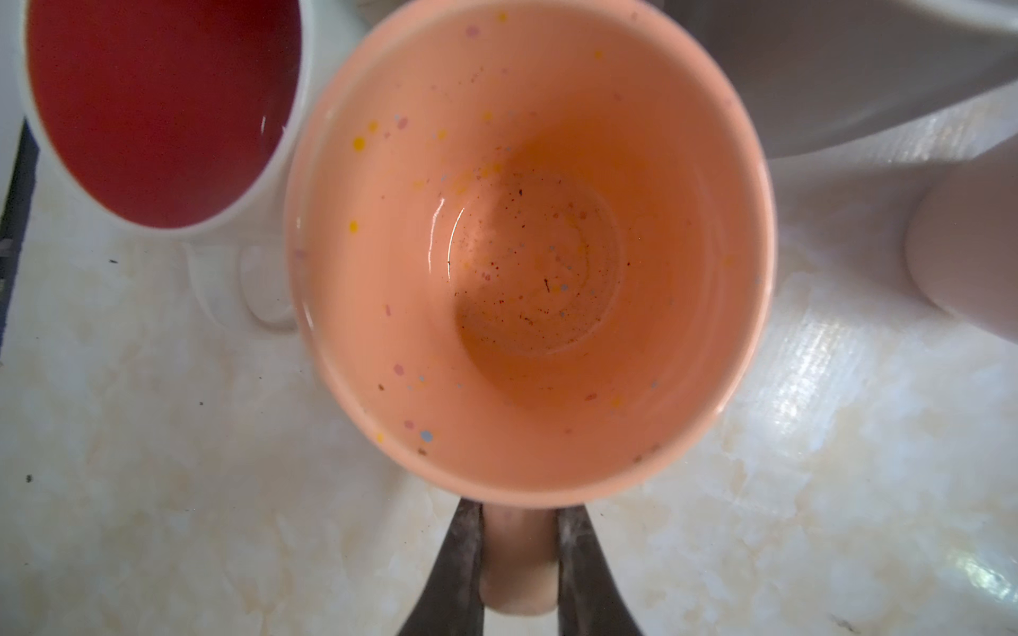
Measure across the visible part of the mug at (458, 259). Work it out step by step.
Physical size ≈ 8.6 cm
Edges: (289, 259), (774, 259)
Size in the image = 774 − 289 = 485 px
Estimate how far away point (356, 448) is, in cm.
17.8
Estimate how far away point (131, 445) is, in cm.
19.7
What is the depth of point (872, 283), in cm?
14.1
